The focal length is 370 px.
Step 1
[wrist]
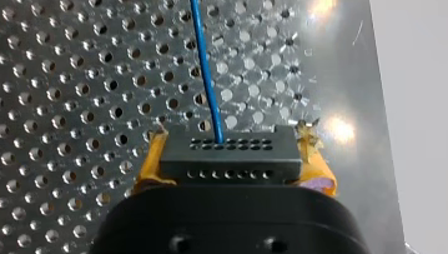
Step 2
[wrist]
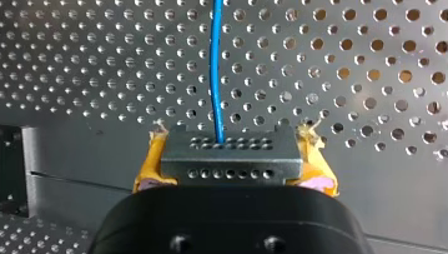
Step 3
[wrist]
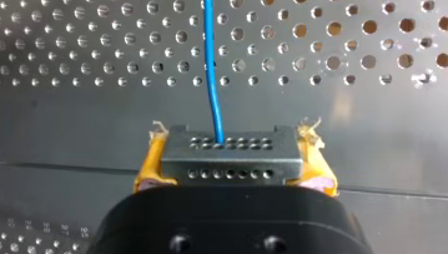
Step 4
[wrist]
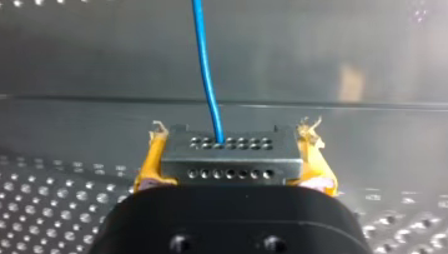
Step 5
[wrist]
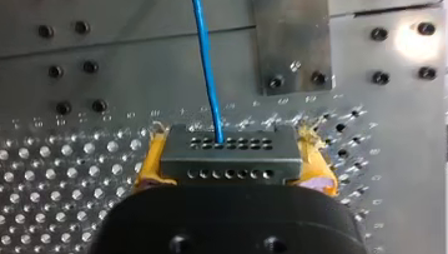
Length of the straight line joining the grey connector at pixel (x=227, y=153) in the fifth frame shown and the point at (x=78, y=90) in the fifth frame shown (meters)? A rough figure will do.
The Euclidean distance from the grey connector at pixel (x=227, y=153) in the fifth frame shown to the point at (x=78, y=90) in the fifth frame shown measures 0.23 m.

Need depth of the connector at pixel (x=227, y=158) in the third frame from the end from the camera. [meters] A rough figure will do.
The camera sees the connector at pixel (x=227, y=158) in the third frame from the end at a depth of 0.11 m.

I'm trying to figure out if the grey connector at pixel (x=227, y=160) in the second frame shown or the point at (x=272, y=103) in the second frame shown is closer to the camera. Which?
Checking the grey connector at pixel (x=227, y=160) in the second frame shown against the point at (x=272, y=103) in the second frame shown, the one with less depth is the grey connector at pixel (x=227, y=160) in the second frame shown.

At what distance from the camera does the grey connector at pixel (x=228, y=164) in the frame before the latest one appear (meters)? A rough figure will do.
Relative to the camera, the grey connector at pixel (x=228, y=164) in the frame before the latest one sits at a depth of 0.11 m.

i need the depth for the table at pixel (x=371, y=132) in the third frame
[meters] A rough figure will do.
The camera sees the table at pixel (x=371, y=132) in the third frame at a depth of 0.25 m.

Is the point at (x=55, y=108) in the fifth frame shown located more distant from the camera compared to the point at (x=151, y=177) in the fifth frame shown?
Yep.

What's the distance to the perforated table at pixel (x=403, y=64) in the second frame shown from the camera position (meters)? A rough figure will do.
The estimated depth of the perforated table at pixel (x=403, y=64) in the second frame shown from the camera is 0.27 m.

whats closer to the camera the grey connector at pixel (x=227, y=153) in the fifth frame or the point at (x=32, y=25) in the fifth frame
Of the grey connector at pixel (x=227, y=153) in the fifth frame and the point at (x=32, y=25) in the fifth frame, the lower depth value goes to the grey connector at pixel (x=227, y=153) in the fifth frame.

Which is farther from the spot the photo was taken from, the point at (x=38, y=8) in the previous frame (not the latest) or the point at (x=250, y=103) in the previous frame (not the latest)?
Between the point at (x=38, y=8) in the previous frame (not the latest) and the point at (x=250, y=103) in the previous frame (not the latest), the object deeper in the scene is the point at (x=38, y=8) in the previous frame (not the latest).

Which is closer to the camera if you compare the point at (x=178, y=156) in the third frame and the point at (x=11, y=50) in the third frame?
When the point at (x=178, y=156) in the third frame and the point at (x=11, y=50) in the third frame are compared by distance to the camera, the closer is the point at (x=178, y=156) in the third frame.

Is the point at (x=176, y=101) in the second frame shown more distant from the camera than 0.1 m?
Yep.

